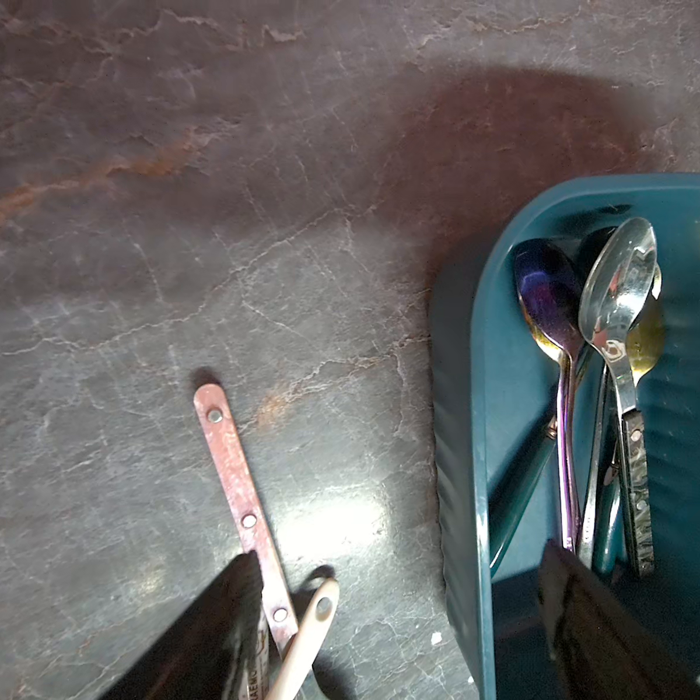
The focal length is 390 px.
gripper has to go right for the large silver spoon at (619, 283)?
yes

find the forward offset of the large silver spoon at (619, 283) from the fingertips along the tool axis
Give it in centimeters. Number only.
11.1

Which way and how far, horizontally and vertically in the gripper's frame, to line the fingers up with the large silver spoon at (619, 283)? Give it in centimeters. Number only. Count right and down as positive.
[9.9, -3.1]

